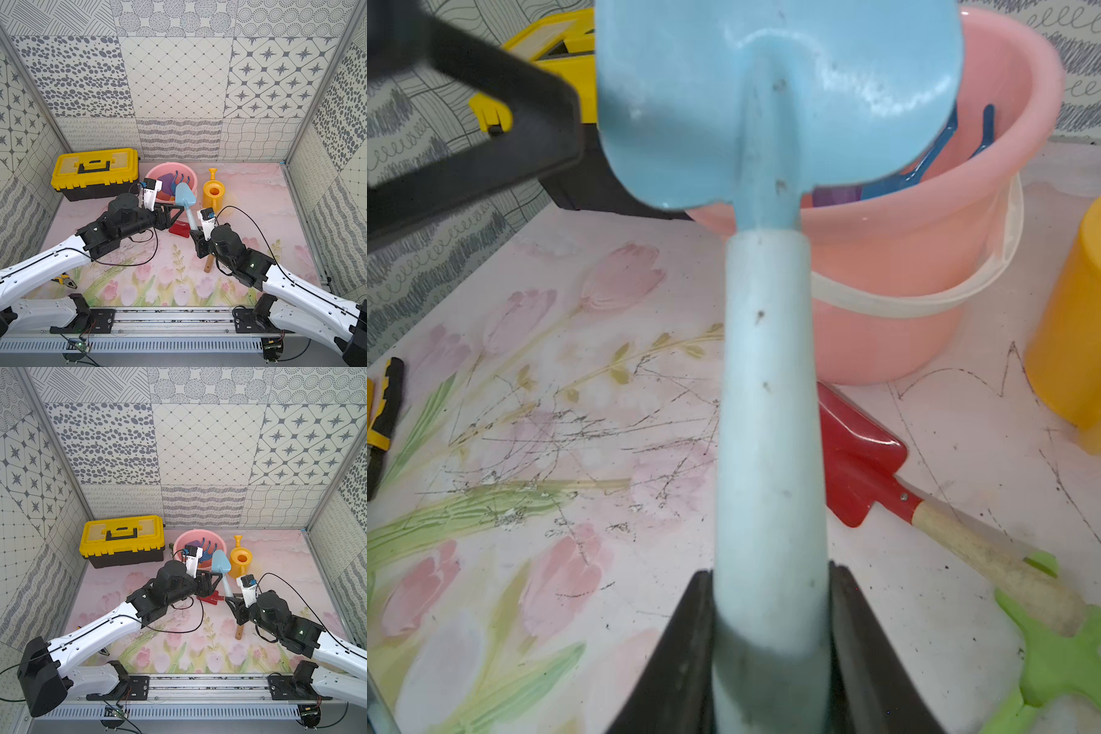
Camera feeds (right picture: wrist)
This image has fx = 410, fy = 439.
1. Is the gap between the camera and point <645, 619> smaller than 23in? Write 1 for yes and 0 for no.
1
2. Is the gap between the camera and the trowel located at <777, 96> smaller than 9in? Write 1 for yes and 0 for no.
1
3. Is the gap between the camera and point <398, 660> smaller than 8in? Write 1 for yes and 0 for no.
0
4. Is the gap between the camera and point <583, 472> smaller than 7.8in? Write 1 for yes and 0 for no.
0
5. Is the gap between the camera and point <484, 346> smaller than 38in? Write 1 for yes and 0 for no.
1
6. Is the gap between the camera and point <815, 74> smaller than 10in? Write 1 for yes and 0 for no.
1
